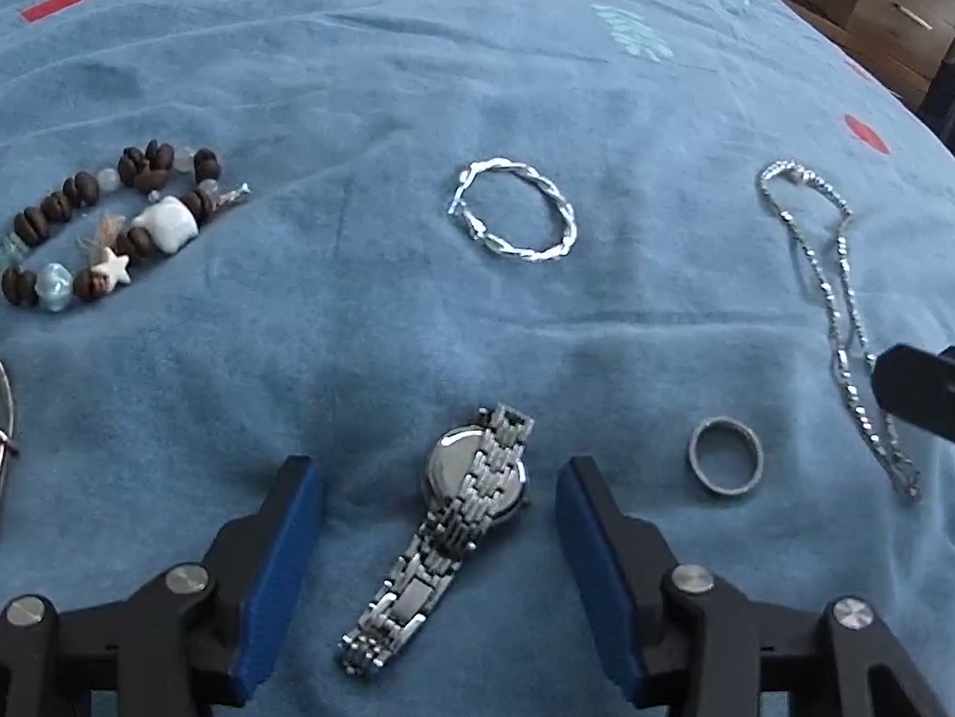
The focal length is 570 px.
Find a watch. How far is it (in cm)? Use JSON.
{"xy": [473, 472], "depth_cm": 11.4}
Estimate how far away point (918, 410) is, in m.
0.106
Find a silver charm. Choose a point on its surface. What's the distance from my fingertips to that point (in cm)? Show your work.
Where the fingertips would meet: pixel (441, 469), depth ≈ 13.1 cm
Silver charm: pixel (529, 174), depth ≈ 17.7 cm
Forward = object depth - fingertip depth = 17.7 - 13.1 = 4.6 cm
Right of the fingertips ≈ 2.8 cm
Down from the fingertips ≈ -8.2 cm
Total distance = √(forward² + right² + down²) = √(4.6² + 2.8² + (-8.2)²) = 9.8 cm
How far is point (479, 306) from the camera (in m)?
0.142
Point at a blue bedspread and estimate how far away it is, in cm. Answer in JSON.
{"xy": [359, 10], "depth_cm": 23.5}
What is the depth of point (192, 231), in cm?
14.1
